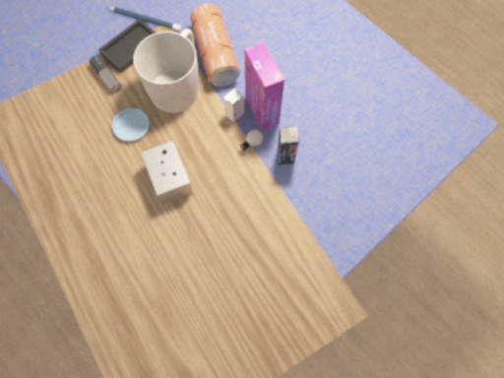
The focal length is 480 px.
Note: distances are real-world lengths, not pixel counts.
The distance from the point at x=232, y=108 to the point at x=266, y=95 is 0.078 m.
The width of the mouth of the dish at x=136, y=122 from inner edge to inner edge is 0.054 m.
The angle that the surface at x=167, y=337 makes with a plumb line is 90 deg.
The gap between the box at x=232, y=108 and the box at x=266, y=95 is 0.014 m.
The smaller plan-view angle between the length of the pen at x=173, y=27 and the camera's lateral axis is 19 deg.
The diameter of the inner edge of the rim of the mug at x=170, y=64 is 0.089 m.
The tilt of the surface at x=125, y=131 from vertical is 89 deg.
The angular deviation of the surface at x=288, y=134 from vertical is 90 deg.
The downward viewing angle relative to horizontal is 69 deg.
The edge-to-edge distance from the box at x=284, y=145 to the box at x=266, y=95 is 0.041 m.
